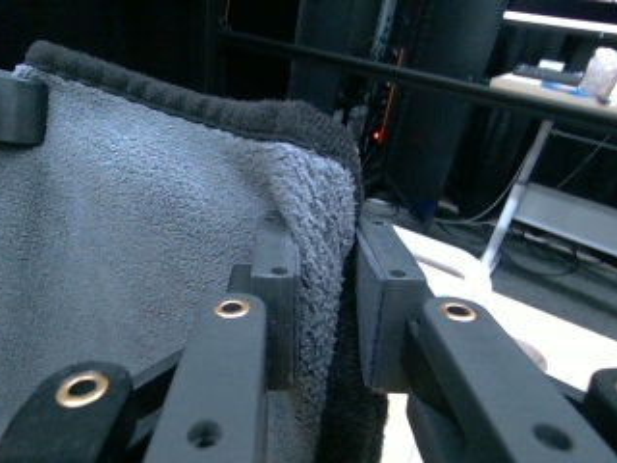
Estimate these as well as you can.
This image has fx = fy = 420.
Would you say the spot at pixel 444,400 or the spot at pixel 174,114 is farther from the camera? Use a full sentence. In this photo, of the spot at pixel 444,400 and the spot at pixel 174,114, the more distant one is the spot at pixel 174,114.
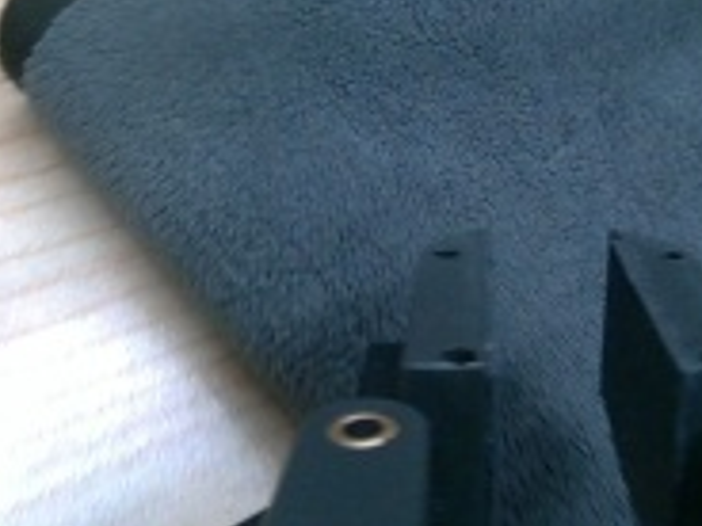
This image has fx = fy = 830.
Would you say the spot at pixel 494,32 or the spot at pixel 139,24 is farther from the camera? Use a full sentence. In this photo, of the spot at pixel 494,32 and the spot at pixel 139,24, the more distant one is the spot at pixel 494,32.
